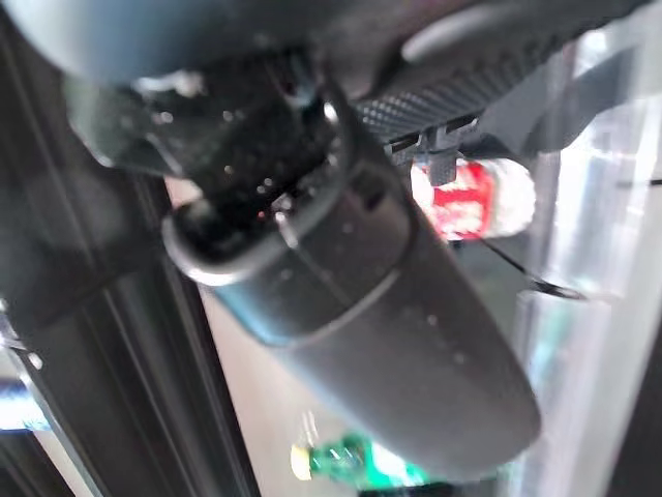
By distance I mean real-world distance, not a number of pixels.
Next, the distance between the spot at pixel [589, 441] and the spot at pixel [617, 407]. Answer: roughly 3.9 centimetres
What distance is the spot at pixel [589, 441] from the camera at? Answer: roughly 32.0 centimetres
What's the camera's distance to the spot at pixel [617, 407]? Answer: roughly 31.5 centimetres
